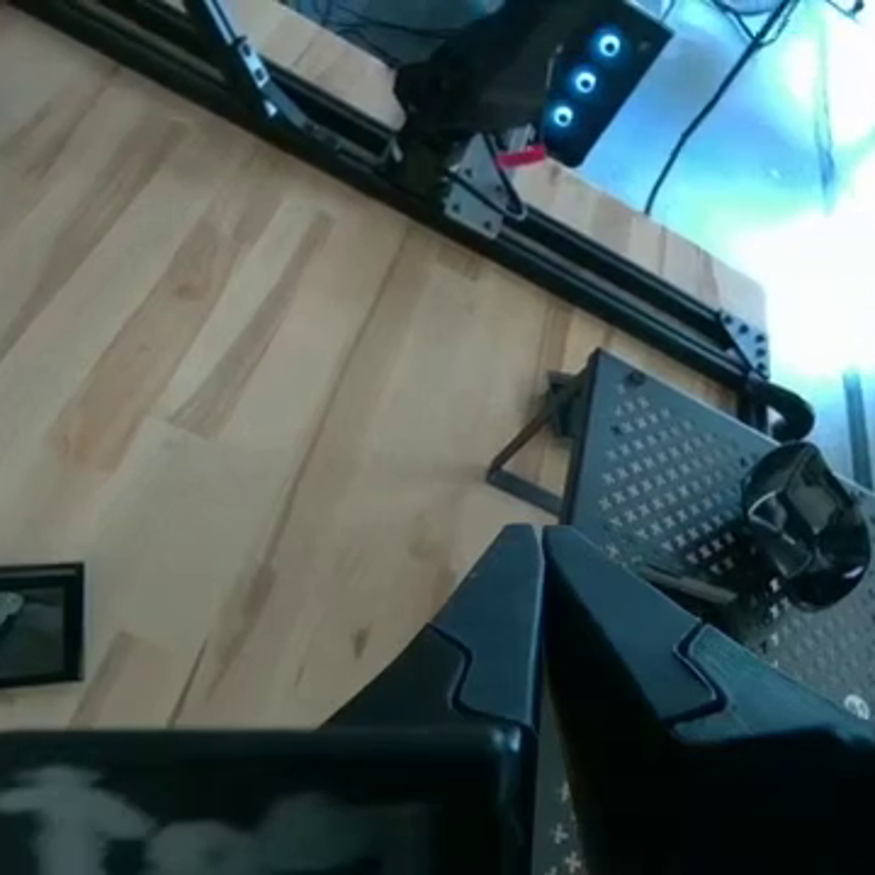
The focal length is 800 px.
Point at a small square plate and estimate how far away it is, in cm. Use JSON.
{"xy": [13, 606], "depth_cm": 39.5}
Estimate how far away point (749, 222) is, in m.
2.81
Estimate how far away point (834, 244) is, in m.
3.02
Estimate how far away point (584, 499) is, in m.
0.41
